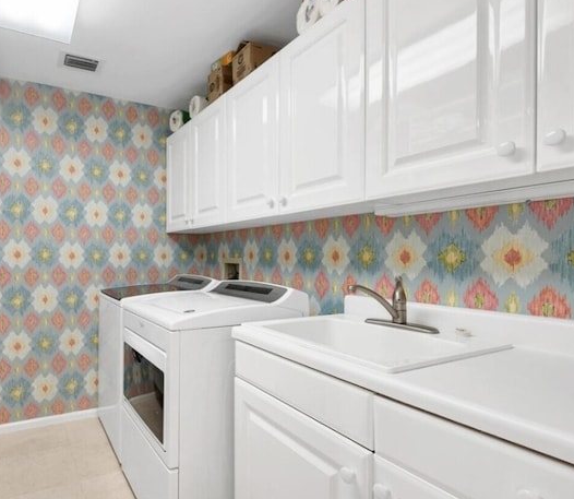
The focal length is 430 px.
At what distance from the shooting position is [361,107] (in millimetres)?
1422

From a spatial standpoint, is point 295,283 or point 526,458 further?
point 295,283

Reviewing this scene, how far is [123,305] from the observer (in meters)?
2.33

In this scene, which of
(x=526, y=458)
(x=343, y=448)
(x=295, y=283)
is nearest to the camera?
(x=526, y=458)

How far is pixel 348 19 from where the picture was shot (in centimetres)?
148

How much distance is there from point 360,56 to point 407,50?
0.69 feet

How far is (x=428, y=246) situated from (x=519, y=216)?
37 centimetres

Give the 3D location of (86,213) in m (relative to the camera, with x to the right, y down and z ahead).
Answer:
(-1.43, -0.25, 3.10)

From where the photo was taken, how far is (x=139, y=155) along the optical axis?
3.29 meters

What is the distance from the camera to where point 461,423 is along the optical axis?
0.78 m

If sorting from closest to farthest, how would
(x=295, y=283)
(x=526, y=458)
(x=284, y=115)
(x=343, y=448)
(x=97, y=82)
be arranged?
(x=526, y=458), (x=343, y=448), (x=284, y=115), (x=295, y=283), (x=97, y=82)

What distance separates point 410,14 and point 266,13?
3.27 ft

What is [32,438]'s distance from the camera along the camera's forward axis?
275cm

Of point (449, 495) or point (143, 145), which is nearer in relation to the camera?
point (449, 495)

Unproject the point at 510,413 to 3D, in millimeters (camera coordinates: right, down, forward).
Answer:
(391, 287, 730)

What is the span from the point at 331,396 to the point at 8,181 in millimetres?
2747

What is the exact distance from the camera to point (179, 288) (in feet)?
9.44

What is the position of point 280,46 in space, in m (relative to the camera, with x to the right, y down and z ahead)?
(-0.03, -1.10, 2.35)

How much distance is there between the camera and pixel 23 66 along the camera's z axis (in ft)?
8.66

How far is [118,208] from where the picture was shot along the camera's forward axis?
10.5ft

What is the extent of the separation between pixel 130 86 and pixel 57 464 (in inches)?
93.9

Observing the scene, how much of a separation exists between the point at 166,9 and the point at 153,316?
1398 millimetres

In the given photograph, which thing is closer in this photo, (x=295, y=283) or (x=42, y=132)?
(x=295, y=283)
